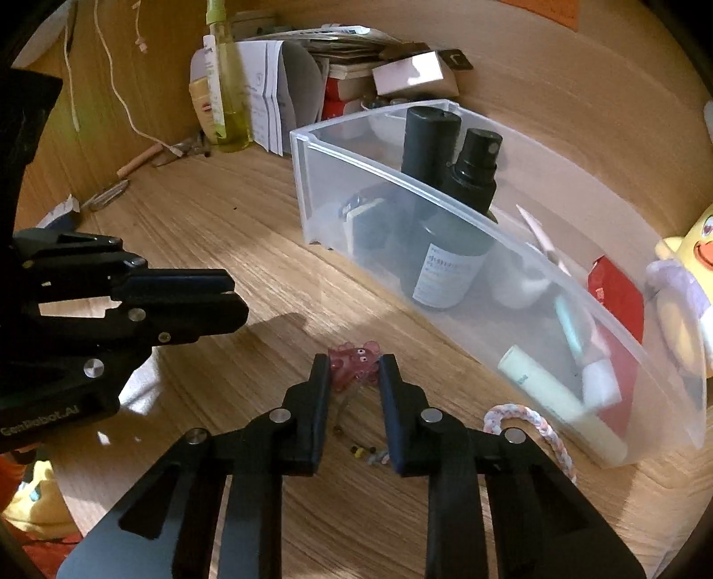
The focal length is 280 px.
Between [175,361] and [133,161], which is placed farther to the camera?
[133,161]

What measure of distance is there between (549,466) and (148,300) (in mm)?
139

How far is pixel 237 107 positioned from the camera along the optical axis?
24.2 cm

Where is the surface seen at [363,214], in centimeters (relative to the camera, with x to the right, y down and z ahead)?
(0.6, -3.8, 12.6)

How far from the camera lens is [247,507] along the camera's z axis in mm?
43

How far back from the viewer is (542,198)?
0.176m

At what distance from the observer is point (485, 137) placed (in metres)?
0.077

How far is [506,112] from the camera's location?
21.7cm

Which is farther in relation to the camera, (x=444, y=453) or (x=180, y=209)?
(x=180, y=209)

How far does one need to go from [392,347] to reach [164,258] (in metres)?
0.174

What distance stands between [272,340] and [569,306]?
13.2cm

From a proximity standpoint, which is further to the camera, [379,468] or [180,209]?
[180,209]

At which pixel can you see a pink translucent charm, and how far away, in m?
[354,363], 0.126 m

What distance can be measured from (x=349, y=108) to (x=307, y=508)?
320 mm

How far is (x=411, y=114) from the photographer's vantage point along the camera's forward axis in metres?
0.100

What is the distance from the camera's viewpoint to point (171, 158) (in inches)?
11.02

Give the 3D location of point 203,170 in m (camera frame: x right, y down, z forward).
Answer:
(-0.165, -0.140, 0.253)

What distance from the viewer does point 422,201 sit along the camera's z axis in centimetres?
9.4
